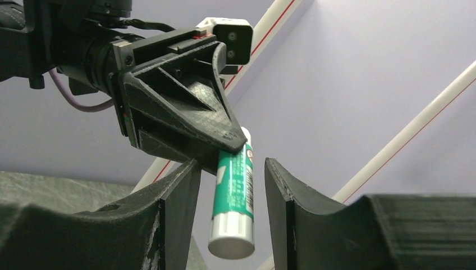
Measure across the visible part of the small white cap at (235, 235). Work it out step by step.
Actual size ≈ 1.7 cm
Edges: (210, 235), (253, 235)
Apparent size = 253 - 210 = 43 px
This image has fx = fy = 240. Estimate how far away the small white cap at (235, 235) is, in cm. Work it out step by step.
Distance from the camera = focal length × actual size / apparent size = 240 × 1.7 / 43 = 9.5 cm
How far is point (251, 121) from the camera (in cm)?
84.2
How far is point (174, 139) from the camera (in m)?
0.154
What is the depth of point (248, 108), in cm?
86.9
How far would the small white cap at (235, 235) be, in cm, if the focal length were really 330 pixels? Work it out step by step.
Distance from the camera = focal length × actual size / apparent size = 330 × 1.7 / 43 = 13.0 cm
